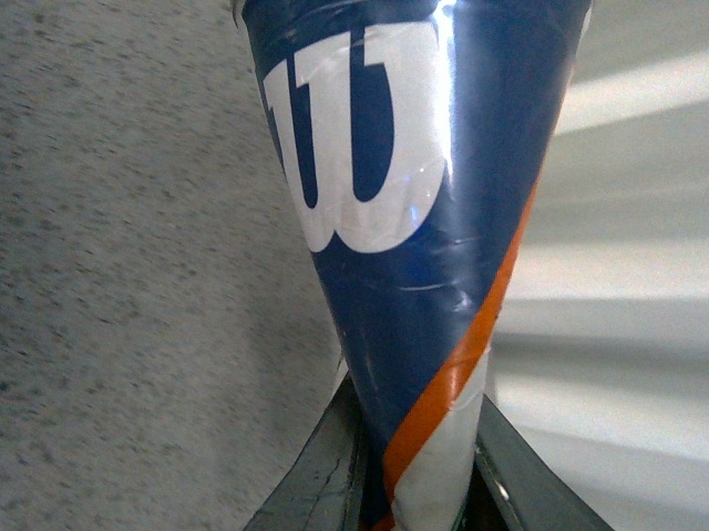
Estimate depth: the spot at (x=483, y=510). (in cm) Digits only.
6.2

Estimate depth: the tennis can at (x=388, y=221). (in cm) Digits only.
6.0

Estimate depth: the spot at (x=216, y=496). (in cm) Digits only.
20.1

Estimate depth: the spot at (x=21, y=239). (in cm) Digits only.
14.8

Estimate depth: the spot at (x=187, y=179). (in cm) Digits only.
20.0

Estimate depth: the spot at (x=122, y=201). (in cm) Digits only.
17.6

